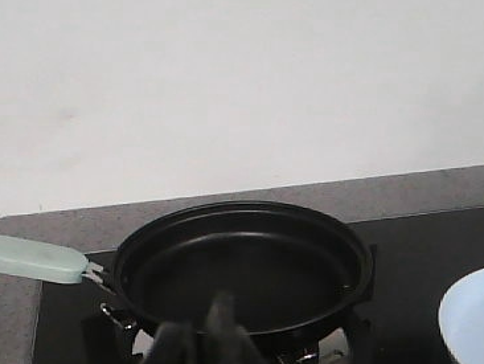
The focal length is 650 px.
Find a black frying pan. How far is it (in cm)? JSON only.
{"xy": [294, 266], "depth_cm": 45.0}
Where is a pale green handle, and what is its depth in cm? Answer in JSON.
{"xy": [0, 253], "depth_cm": 37.8}
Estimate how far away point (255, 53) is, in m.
0.635
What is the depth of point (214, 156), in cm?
68.4
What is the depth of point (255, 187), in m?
0.709
